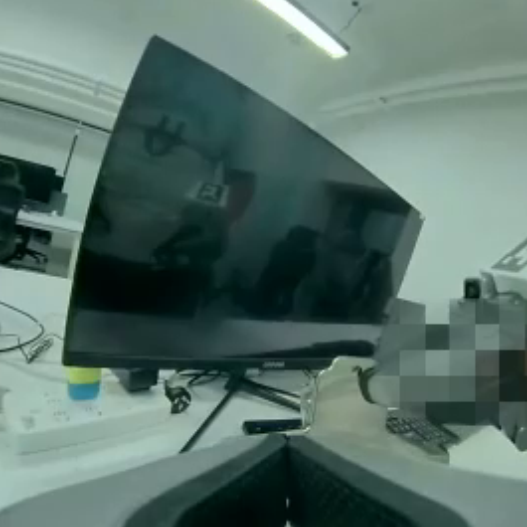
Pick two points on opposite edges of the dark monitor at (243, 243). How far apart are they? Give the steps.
Real size ≈ 36.6 cm
Edges: (197, 367), (291, 115)
Apparent size = √((291 − 197)² + (367 − 115)²) = 269 px
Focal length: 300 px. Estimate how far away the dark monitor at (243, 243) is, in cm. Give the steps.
Distance from the camera = focal length × real size ÷ apparent size = 300 × 36.6 ÷ 269 = 40.8 cm
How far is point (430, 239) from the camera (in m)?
2.502
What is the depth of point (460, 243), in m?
2.282
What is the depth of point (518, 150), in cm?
193.8
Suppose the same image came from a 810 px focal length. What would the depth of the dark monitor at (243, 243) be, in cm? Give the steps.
Distance from the camera = focal length × real size ÷ apparent size = 810 × 36.6 ÷ 269 = 110.2 cm
